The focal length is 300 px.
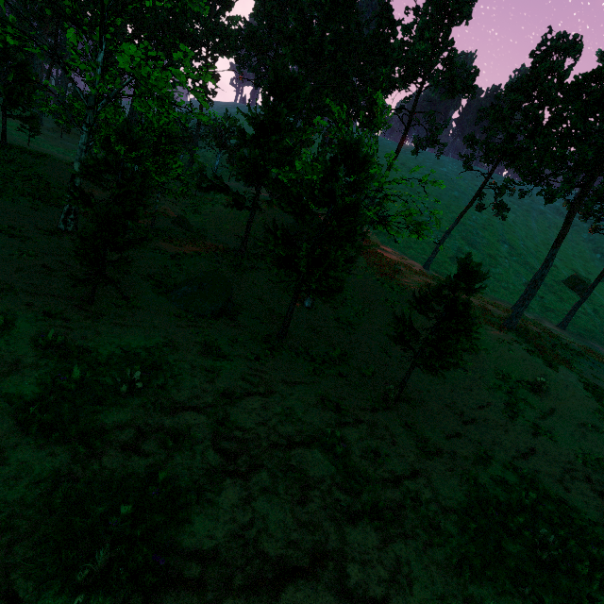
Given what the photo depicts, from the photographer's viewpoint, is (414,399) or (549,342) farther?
(549,342)

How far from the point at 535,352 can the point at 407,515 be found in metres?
16.5

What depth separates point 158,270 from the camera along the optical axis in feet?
51.2

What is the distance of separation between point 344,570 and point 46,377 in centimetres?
748

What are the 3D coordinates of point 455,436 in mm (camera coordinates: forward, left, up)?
(11461, -5820, -5104)

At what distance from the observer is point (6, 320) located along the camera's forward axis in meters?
8.05

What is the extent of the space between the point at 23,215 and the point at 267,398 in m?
15.8

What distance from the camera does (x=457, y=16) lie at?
3097 centimetres

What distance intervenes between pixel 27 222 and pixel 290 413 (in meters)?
15.8

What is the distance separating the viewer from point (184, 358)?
9.71 metres

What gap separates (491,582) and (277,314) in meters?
12.4

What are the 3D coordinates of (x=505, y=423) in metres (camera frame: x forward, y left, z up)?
(13.40, -9.02, -5.38)

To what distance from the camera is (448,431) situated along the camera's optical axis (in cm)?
1160

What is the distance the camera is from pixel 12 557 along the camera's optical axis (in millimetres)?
4102

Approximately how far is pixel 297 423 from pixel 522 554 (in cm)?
615

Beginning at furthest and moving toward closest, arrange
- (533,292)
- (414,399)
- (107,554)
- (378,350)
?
1. (533,292)
2. (378,350)
3. (414,399)
4. (107,554)

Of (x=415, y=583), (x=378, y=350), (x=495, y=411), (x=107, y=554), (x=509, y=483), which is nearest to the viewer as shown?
(x=107, y=554)

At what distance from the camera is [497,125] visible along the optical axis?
3020 centimetres

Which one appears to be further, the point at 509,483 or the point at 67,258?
the point at 67,258

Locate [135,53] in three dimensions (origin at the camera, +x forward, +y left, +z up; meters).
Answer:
(10.91, 6.02, 8.98)

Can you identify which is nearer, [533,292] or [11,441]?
[11,441]

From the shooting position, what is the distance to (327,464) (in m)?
7.68

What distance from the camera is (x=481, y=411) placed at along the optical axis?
46.0 ft
